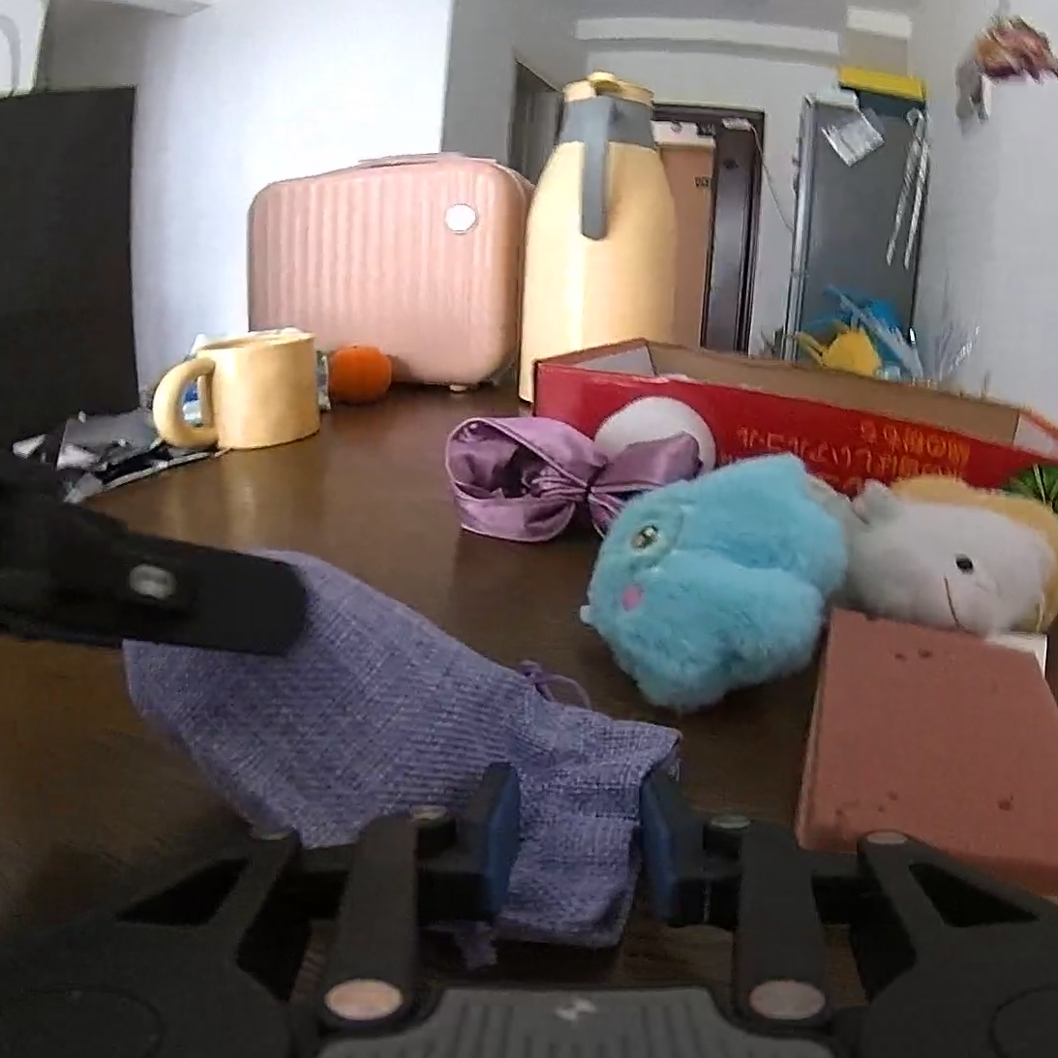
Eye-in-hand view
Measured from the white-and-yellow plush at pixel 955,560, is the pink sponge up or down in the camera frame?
down
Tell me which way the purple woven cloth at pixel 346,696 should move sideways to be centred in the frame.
right
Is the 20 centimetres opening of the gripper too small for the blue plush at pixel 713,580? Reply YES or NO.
NO
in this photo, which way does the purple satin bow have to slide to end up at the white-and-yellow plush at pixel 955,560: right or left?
right
